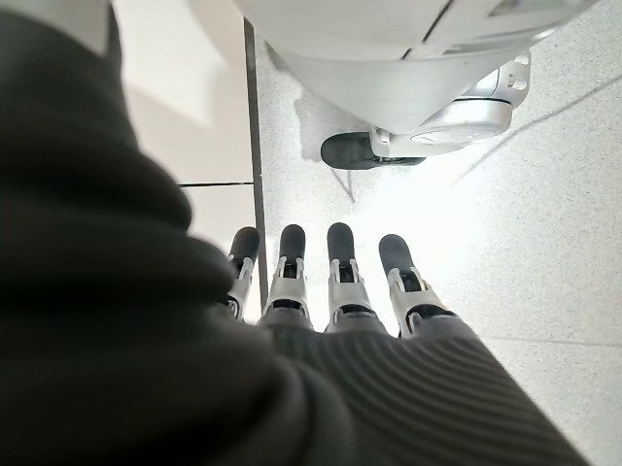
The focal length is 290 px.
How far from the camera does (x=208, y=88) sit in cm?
40.5

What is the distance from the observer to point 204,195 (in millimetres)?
400

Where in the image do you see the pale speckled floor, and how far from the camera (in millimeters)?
(544, 234), 480 millimeters

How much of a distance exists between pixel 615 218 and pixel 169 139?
0.672m

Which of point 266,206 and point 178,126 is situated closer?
point 178,126

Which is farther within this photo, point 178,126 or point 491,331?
point 491,331

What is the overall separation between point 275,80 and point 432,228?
41.4 cm

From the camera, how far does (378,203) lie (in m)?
0.556

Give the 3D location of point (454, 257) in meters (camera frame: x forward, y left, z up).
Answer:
(0.534, -0.311, -0.042)

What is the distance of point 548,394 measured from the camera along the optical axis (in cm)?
51.9

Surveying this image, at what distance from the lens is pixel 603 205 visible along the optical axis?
444mm

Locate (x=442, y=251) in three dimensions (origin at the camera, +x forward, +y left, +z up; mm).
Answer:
(538, -292, -32)

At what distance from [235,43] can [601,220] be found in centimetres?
64.8

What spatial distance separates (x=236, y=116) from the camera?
469 millimetres

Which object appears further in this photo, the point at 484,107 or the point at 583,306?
the point at 583,306

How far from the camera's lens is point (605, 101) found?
0.419m

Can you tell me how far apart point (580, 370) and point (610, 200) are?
0.299 meters

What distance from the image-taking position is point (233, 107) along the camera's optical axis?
0.462 metres
